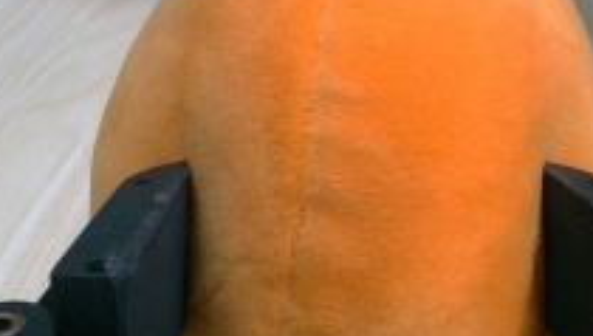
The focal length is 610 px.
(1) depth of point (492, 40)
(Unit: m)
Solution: 0.088
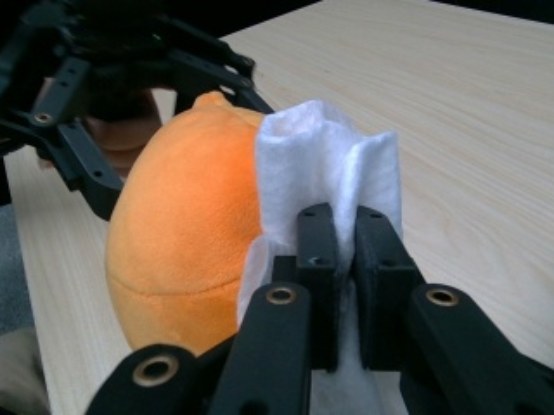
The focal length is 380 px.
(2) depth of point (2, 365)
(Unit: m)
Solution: 0.321
